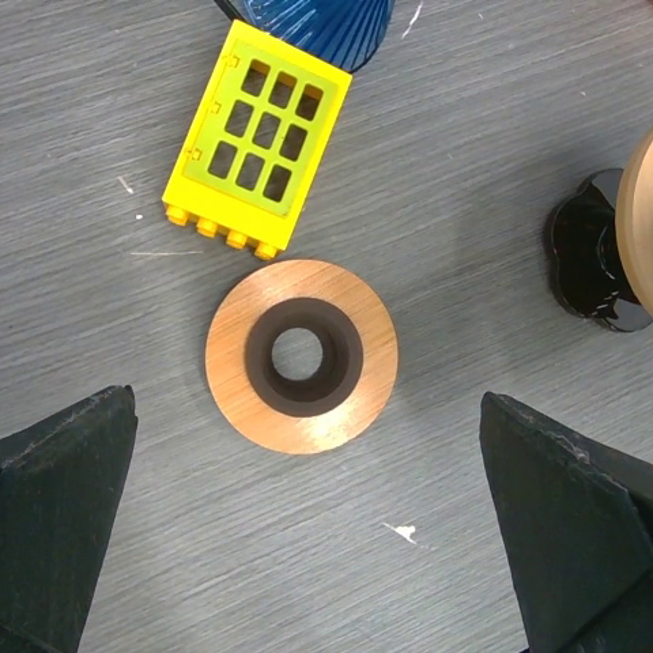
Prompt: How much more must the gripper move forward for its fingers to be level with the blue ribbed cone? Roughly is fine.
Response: About 0.25 metres.

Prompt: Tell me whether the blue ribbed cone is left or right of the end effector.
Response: Confirmed: right.

